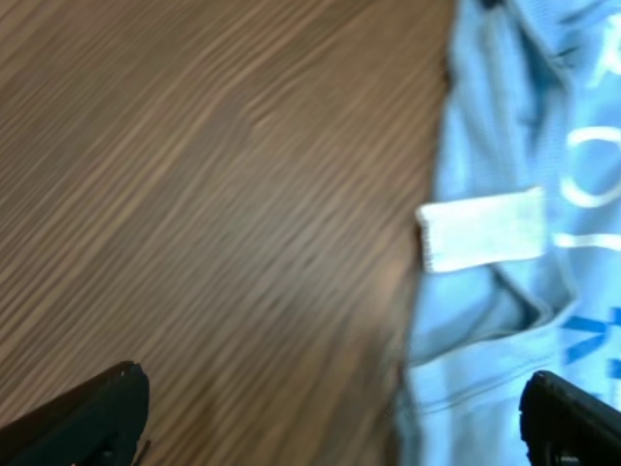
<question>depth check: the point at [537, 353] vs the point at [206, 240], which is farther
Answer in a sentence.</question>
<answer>Between the point at [537, 353] and the point at [206, 240], the object deeper in the scene is the point at [206, 240].</answer>
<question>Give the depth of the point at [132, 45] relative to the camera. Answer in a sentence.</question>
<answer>Seen from the camera, the point at [132, 45] lies at a depth of 20.8 cm.</answer>
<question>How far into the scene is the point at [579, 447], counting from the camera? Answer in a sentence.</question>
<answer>The camera is separated from the point at [579, 447] by 7.2 cm.</answer>
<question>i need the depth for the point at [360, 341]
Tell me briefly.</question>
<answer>The point at [360, 341] is at a depth of 17.7 cm.</answer>
